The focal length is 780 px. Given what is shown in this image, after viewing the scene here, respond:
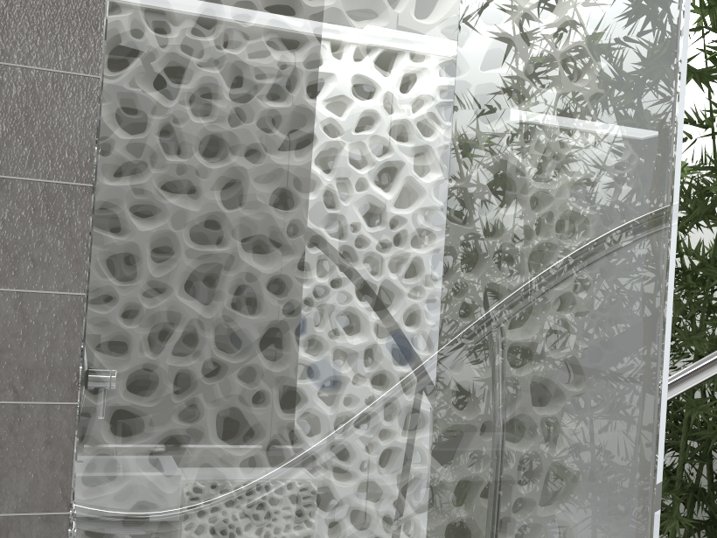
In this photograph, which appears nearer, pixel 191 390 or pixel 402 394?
pixel 191 390

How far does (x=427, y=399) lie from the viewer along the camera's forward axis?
3.60ft

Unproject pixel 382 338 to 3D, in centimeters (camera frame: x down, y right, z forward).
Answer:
(10, 3, 107)

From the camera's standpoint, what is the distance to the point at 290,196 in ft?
3.37

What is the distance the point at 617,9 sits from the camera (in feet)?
3.97

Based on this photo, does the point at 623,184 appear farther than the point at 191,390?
Yes

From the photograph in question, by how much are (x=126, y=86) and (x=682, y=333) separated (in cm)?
297

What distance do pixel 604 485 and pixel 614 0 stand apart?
743mm

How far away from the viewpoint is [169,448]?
3.18 ft

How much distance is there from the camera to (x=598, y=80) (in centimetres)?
120

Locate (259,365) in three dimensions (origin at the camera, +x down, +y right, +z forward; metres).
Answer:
(0.13, -0.13, 1.01)

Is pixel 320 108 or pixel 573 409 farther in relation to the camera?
pixel 573 409

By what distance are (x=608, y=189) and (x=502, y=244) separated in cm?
20

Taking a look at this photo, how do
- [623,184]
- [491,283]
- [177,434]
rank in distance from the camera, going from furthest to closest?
[623,184] → [491,283] → [177,434]

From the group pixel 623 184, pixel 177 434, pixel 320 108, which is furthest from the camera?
pixel 623 184

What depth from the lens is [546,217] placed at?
3.82 feet

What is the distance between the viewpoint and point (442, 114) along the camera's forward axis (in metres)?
1.11

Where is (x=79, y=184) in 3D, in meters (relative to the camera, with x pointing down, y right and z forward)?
(-0.10, -0.34, 0.93)

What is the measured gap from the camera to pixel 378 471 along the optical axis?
3.51 ft

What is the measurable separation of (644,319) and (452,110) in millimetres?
451

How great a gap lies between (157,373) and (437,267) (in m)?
0.41

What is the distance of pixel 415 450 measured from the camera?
1091 millimetres

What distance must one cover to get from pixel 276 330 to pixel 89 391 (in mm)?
247
